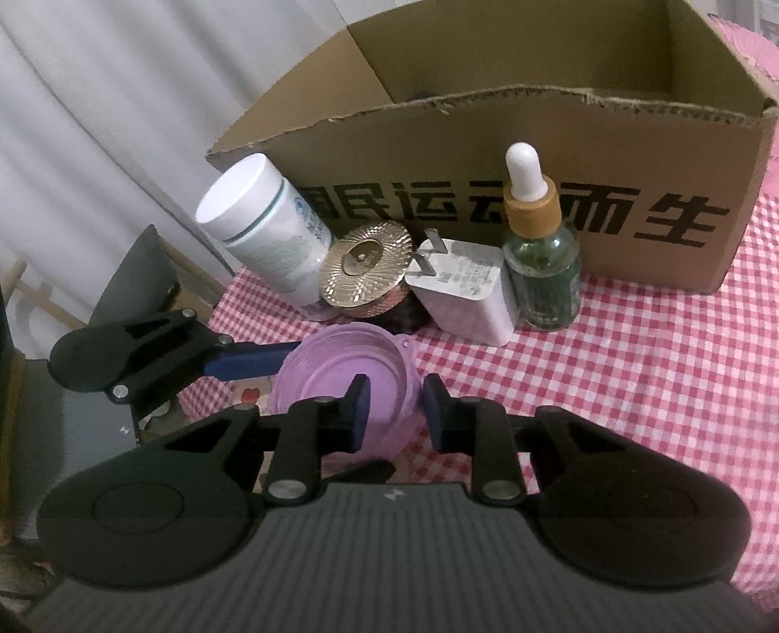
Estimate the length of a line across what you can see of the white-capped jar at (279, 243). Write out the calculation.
Physical size ≈ 4.7 cm
Edges: (254, 272), (311, 209)
Size in pixels = √((311 − 254)² + (272 − 209)²) = 85 px
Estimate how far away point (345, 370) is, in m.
0.169
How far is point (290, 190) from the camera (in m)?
0.186
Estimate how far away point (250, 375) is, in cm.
16.6
